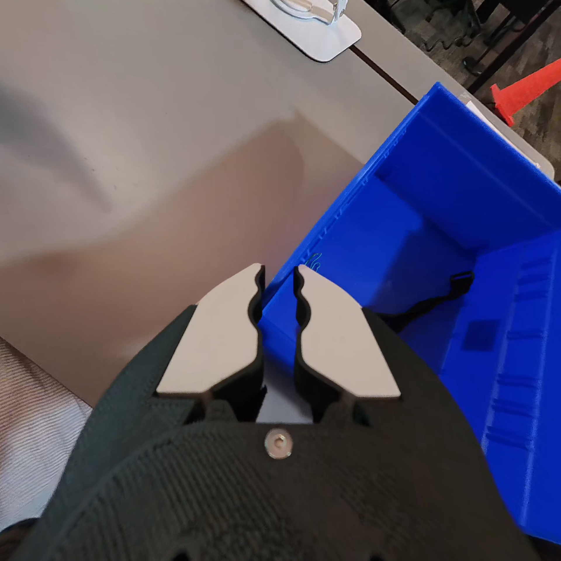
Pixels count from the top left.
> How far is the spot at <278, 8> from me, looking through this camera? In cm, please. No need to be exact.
The spot at <278, 8> sits about 37 cm away.
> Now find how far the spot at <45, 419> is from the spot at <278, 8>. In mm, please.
My estimate is 611 mm.
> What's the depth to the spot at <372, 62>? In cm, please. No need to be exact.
I'd say 41 cm.
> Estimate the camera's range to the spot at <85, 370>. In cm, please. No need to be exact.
About 17 cm from the camera.
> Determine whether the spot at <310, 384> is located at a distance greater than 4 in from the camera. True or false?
False.
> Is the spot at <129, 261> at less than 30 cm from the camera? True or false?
True.
